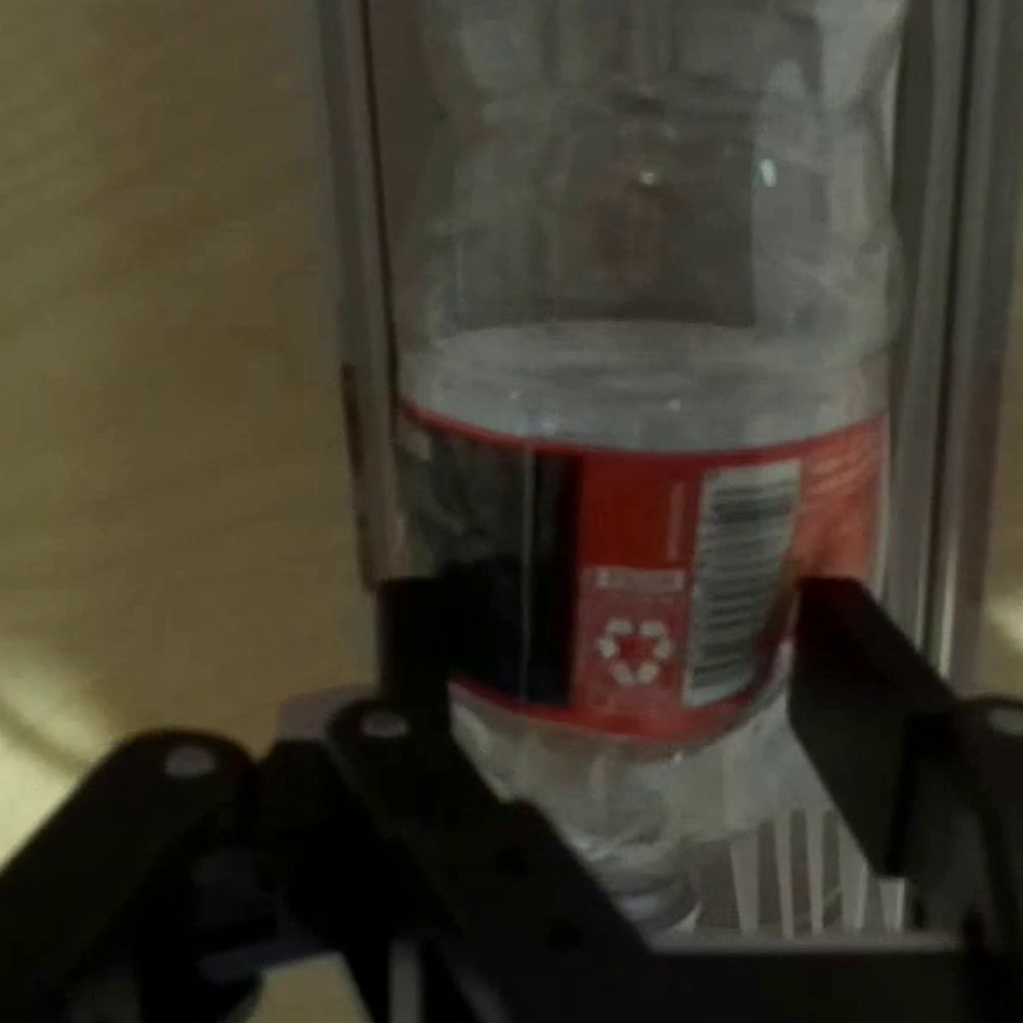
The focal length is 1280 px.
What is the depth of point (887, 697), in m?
0.139
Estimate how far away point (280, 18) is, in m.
0.206
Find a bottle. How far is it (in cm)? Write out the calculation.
Pixel: (646, 288)
Endpoints: (398, 418), (884, 418)
Size in pixels = 884 - 398 = 486 px
Actual size ~ 5.8 cm
Distance from the camera = focal length * actual size / size in pixels = 1280 * 5.8 / 486 = 15.3 cm
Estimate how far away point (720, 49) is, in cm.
14.2
